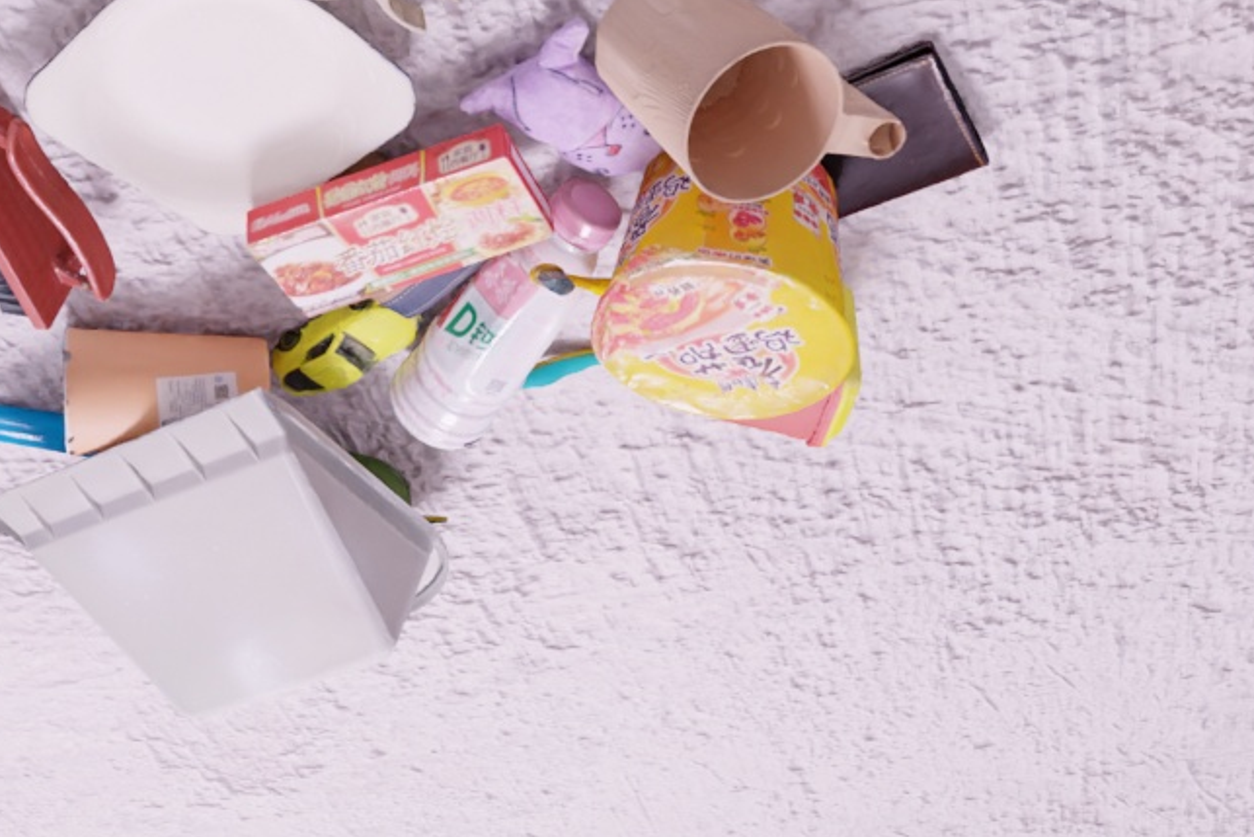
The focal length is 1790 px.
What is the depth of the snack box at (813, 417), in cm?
106.8
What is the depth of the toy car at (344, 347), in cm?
109.4
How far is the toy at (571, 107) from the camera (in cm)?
94.1
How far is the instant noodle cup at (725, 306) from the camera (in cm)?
97.0
